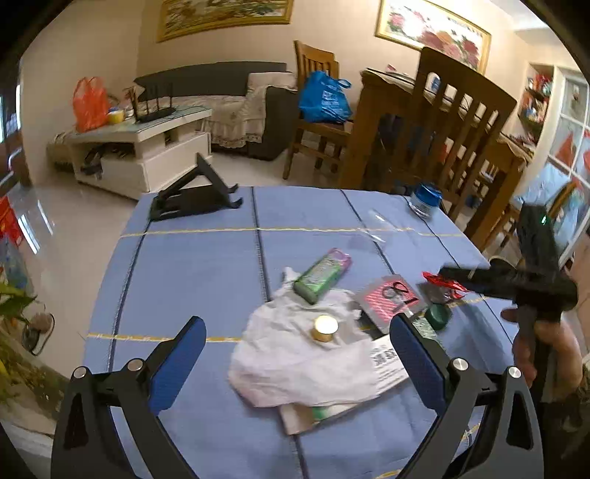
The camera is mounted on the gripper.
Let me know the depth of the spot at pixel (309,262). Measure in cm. I'd estimate 27.9 cm.
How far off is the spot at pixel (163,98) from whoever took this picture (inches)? Roughly 72.0 in.
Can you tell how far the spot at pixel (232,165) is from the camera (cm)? That's 149.6 cm.
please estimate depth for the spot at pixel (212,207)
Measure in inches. That's 12.8 in.
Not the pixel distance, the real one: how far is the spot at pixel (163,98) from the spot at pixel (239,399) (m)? I'd say 2.969 m.
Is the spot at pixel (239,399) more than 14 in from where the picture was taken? No
